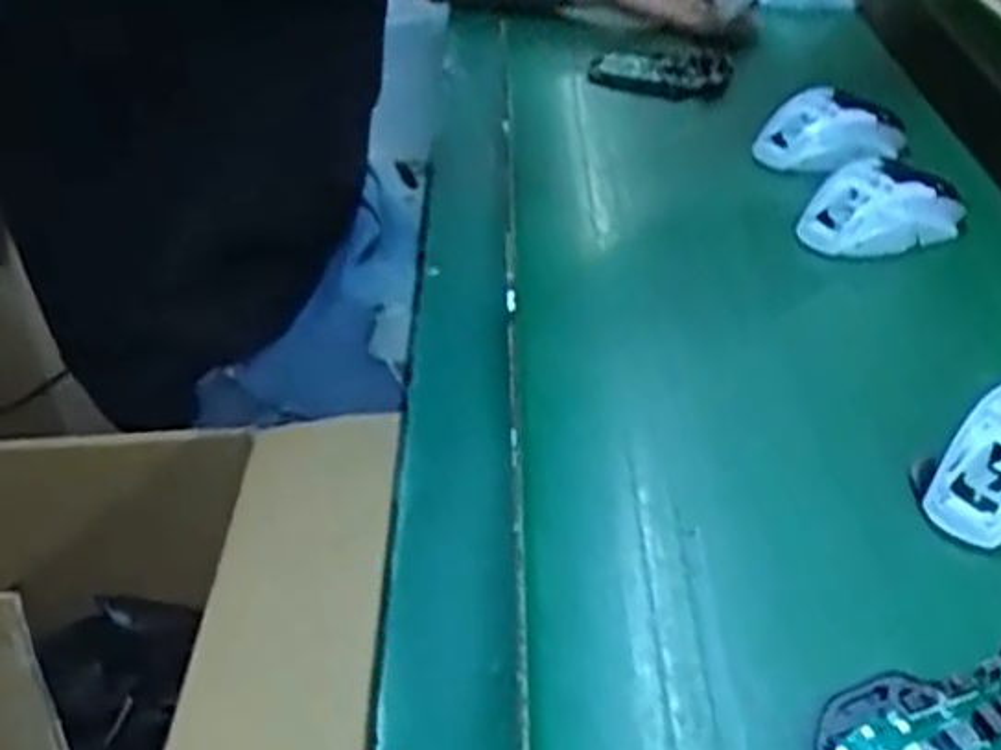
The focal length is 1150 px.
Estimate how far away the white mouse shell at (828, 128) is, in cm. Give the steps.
Edges: (751, 153), (901, 122)
Real size ~ 10.4 cm
Size in the image = sqrt((901 - 751)**2 + (153 - 122)**2) = 153 px
Depth = focal length * real size / size in the image = 1150 * 10.4 / 153 = 78.2 cm
